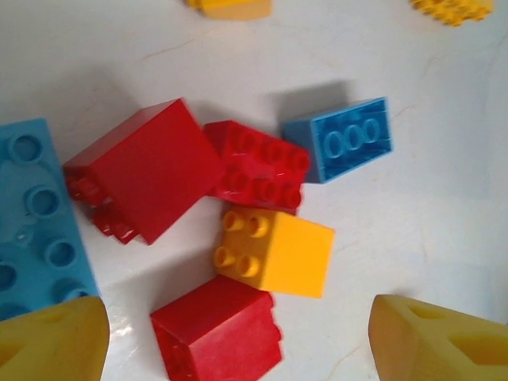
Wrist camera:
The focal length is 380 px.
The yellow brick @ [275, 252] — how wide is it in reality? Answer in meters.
0.031 meters
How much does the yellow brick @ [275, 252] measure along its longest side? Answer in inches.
2.0 inches
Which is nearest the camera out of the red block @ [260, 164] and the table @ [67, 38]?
the table
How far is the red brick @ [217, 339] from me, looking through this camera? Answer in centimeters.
13.5 centimeters
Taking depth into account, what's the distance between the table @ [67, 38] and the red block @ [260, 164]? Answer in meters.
0.087 meters
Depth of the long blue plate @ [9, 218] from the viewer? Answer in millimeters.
105 millimeters
